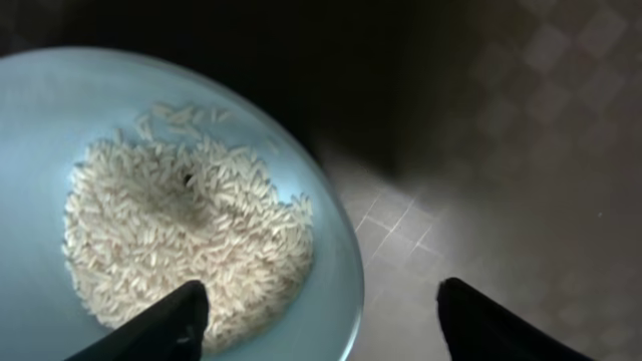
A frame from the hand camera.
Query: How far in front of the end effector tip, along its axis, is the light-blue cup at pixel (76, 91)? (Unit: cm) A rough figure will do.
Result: Approximately 1 cm.
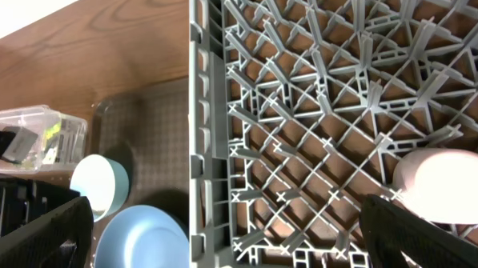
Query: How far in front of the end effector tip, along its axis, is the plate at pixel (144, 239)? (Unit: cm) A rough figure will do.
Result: Approximately 25 cm.
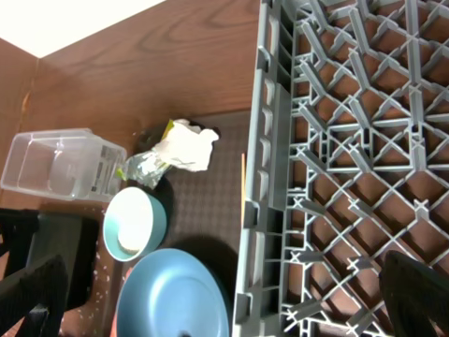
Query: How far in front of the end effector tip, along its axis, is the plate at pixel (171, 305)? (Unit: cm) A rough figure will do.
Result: Approximately 26 cm.
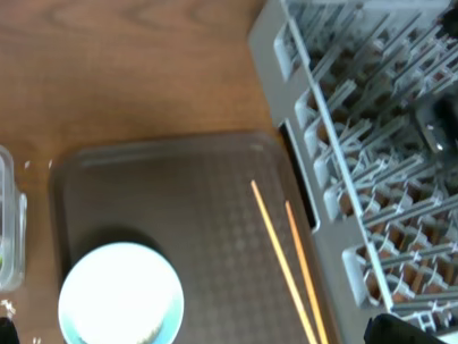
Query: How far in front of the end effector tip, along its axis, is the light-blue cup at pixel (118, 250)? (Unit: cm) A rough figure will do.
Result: Approximately 25 cm.
